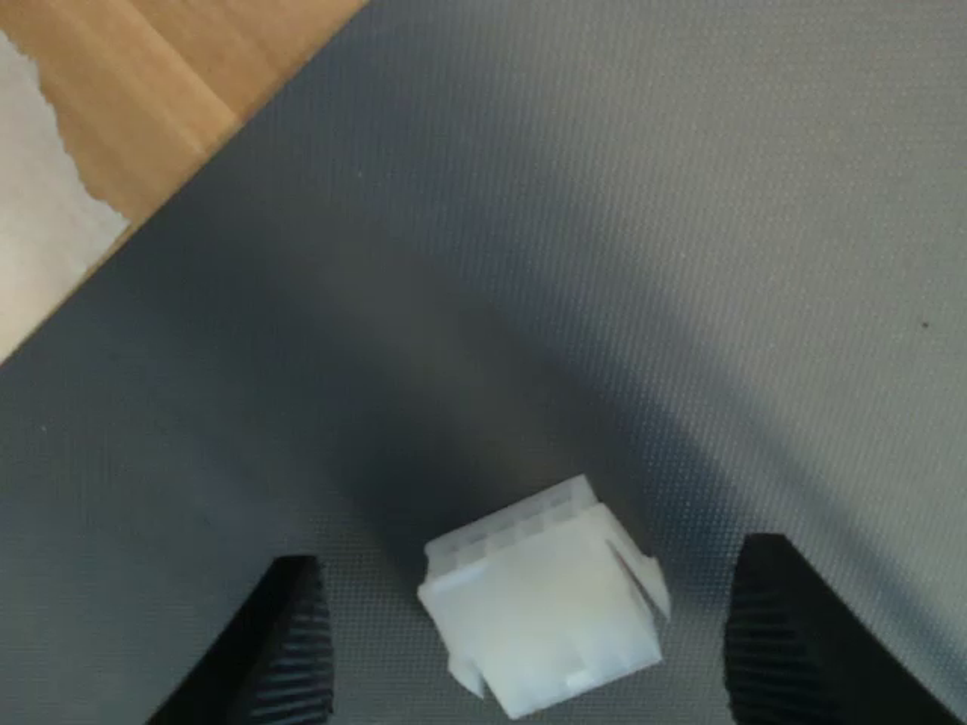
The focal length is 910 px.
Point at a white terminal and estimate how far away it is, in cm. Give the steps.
Position in the image: (544, 610)
Edge pixels: (445, 642), (648, 556)
Size in pixels = sqrt((648 - 445)**2 + (642 - 556)**2) = 220 px
Real size ~ 2.9 cm
Depth = focal length * real size / size in pixels = 910 * 2.9 / 220 = 12.0 cm
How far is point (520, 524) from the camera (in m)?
0.119
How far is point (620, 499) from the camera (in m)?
0.124
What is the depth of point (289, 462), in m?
0.124
